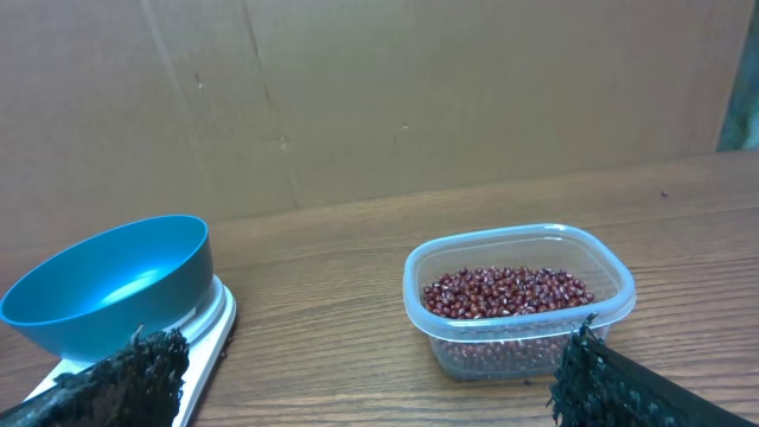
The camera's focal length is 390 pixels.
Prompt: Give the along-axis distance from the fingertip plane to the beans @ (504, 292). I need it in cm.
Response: 18.5 centimetres

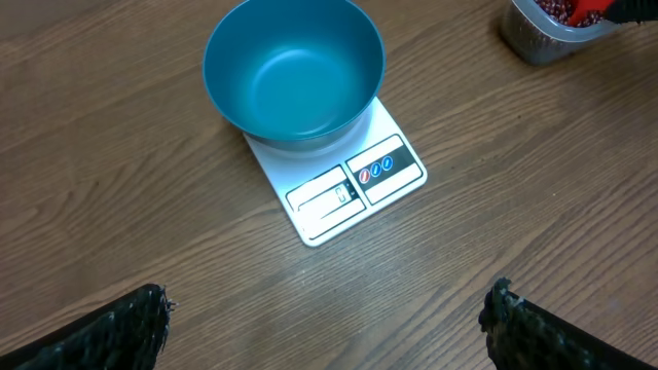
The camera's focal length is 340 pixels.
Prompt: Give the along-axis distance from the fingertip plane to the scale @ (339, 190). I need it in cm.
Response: 24.1 centimetres

